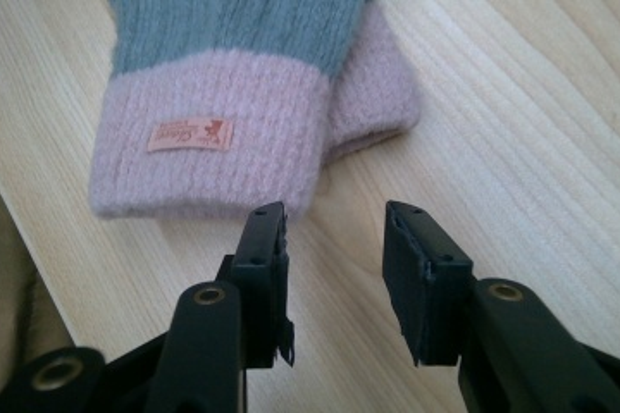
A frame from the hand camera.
Q1. Tell me how wide the pink cuff is.
A1. ~7.7 centimetres.

Q2. the depth at the pink cuff?
A2. ~11.9 centimetres.

